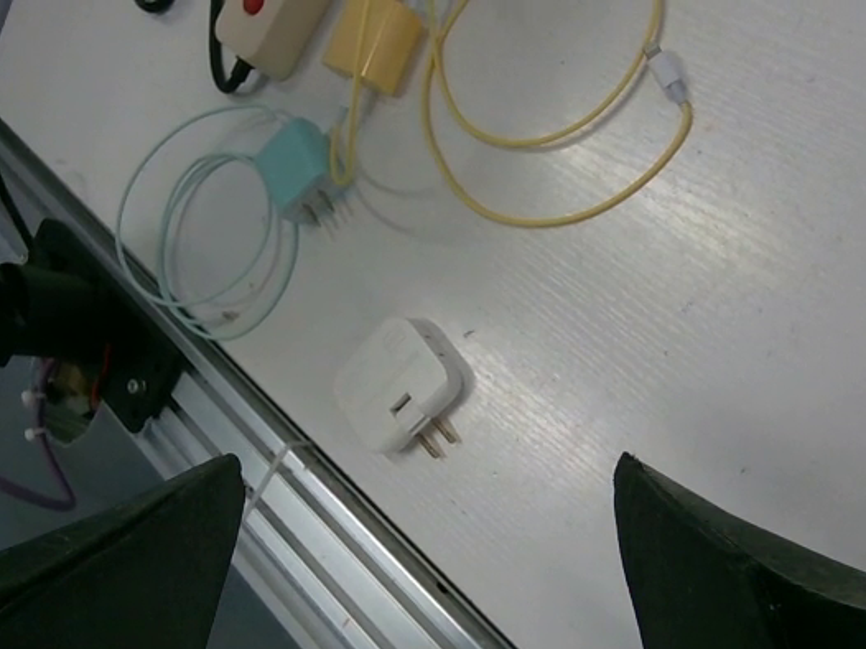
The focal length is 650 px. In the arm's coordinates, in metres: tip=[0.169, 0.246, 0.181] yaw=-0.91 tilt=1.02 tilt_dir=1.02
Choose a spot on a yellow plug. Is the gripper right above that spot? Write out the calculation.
Yellow plug: pixel (395, 28)
Where the gripper would land: (628, 447)
Offset right in the picture ≈ -0.113 m
Offset up in the picture ≈ 0.222 m
Picture right, in the arm's axes = (cos(yaw), sin(yaw)) = (cos(-0.91), sin(-0.91)) = (0.614, -0.790)
Picture up, in the arm's axes = (-sin(yaw), cos(yaw)) = (0.790, 0.614)
Move = offset right × picture right + offset up × picture up = -0.113 × (0.614, -0.790) + 0.222 × (0.790, 0.614) = (0.106, 0.226) m
Goal = tip + move = (0.169, 0.246) + (0.106, 0.226) = (0.275, 0.472) m
Length of the move = √(0.106² + 0.226²) = 0.250 m
Lined up (within 0.02 m)? 0.250 ≥ 0.02, so no
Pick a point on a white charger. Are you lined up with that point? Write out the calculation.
White charger: pixel (395, 387)
Where the gripper would land: (628, 447)
Offset right in the picture ≈ -0.117 m
Offset up in the picture ≈ 0.030 m
Picture right, in the arm's axes = (cos(yaw), sin(yaw)) = (cos(-0.91), sin(-0.91)) = (0.614, -0.790)
Picture up, in the arm's axes = (-sin(yaw), cos(yaw)) = (0.790, 0.614)
Move = offset right × picture right + offset up × picture up = -0.117 × (0.614, -0.790) + 0.030 × (0.790, 0.614) = (-0.048, 0.111) m
Goal = tip + move = (0.169, 0.246) + (-0.048, 0.111) = (0.121, 0.357) m
Length of the move = √((-0.048)² + 0.111²) = 0.121 m
Lined up (within 0.02 m)? 0.121 ≥ 0.02, so no
